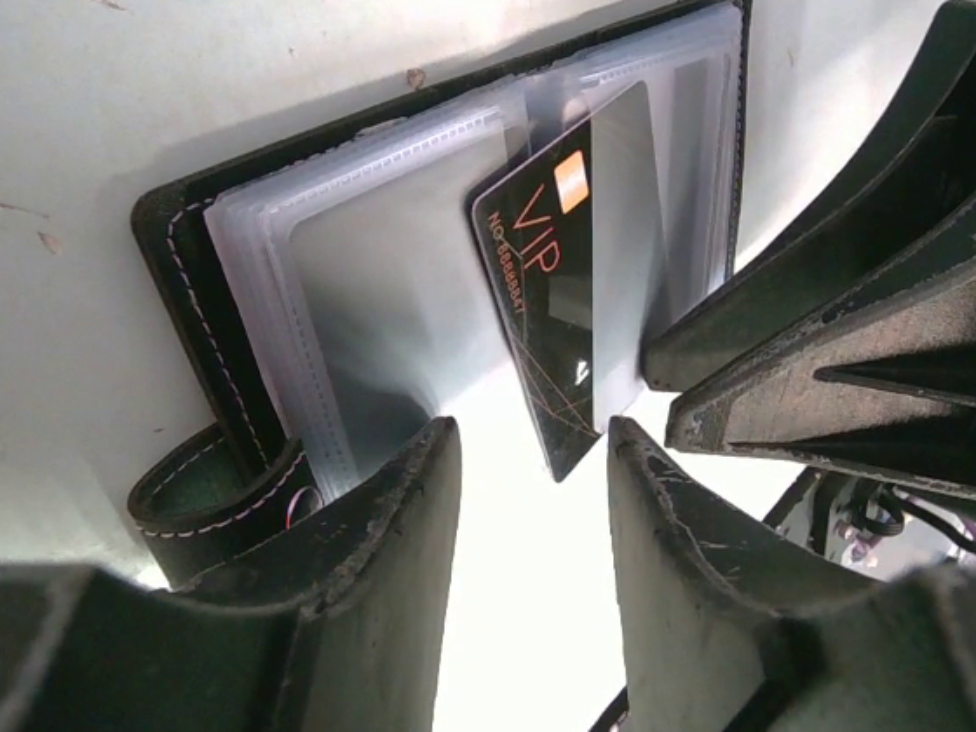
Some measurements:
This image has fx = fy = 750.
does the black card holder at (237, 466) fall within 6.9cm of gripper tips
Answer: Yes
